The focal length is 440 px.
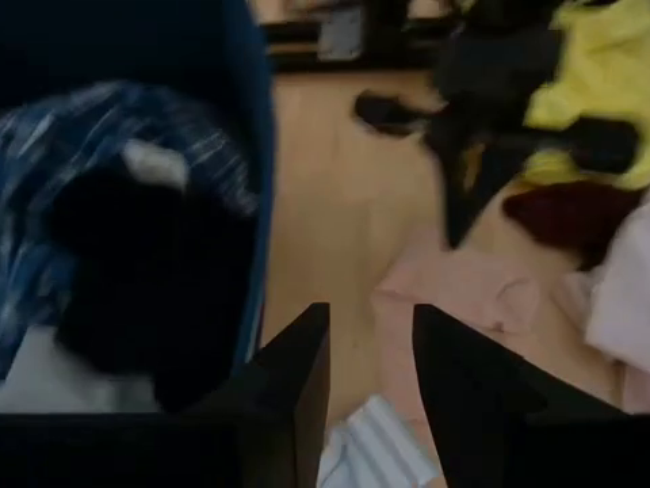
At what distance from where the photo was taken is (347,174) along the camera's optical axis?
0.508 m

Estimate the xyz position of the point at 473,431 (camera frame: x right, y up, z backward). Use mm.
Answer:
(25, -31, -72)

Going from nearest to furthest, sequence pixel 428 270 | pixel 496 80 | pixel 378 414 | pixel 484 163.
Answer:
pixel 496 80 → pixel 484 163 → pixel 378 414 → pixel 428 270

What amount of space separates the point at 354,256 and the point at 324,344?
1.231ft

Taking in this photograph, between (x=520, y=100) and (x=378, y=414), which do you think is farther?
(x=378, y=414)

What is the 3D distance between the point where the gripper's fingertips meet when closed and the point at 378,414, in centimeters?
29.5

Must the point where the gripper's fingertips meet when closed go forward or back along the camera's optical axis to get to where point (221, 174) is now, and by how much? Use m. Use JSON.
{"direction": "forward", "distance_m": 0.197}

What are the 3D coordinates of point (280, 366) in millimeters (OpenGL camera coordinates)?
(-7, -20, -72)

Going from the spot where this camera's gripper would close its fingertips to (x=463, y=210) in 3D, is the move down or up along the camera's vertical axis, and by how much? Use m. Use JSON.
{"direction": "up", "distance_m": 0.043}

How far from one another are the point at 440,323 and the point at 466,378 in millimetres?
19

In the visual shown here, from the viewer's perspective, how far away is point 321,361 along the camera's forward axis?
0.276 ft

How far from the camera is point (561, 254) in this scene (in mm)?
441

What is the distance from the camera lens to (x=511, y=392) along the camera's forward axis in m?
0.063

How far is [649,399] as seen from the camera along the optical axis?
35.2 centimetres

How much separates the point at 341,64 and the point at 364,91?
0.048 meters

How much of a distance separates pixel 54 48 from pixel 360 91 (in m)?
0.335

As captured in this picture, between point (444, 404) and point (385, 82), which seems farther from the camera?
point (385, 82)

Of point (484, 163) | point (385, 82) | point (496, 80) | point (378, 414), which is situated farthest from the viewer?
point (385, 82)

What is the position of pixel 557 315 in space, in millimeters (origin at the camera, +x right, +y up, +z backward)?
(224, -68, -414)

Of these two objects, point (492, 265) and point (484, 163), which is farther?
point (492, 265)

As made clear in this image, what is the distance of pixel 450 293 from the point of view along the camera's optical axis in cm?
43.4

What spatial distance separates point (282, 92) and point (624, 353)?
471 millimetres

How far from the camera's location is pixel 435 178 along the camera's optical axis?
49.4 centimetres

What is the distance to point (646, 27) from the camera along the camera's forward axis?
433mm

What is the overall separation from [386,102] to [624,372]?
12.67 inches

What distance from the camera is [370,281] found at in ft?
1.472

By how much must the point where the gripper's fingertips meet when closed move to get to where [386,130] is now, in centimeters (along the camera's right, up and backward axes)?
(3.3, 10.3, -21.4)
